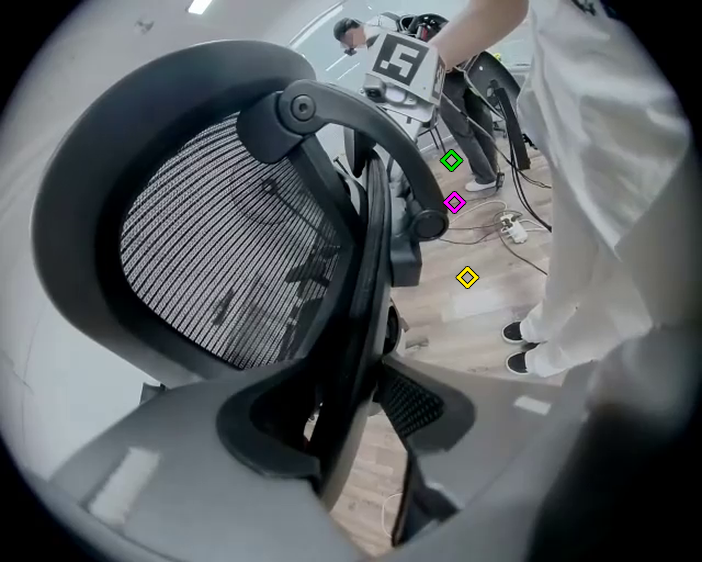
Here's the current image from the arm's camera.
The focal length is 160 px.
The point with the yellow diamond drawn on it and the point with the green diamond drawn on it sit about 1644 millimetres from each other.
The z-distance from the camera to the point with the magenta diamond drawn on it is 1251 millimetres.
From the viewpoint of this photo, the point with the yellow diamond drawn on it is 896 millimetres away.
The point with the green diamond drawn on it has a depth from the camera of 1571 millimetres.
